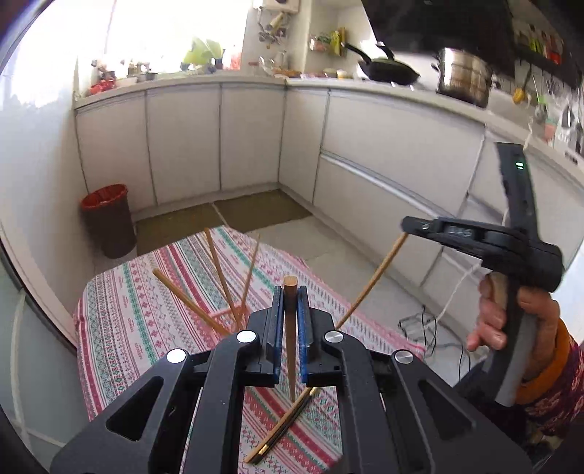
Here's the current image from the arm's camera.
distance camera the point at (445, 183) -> It's about 0.592 metres away.
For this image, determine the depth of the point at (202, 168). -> About 1.154 metres.
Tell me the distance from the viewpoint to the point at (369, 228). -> 0.947 metres or so.
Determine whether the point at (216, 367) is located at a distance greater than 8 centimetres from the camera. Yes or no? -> no
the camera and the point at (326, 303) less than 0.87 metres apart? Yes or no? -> yes
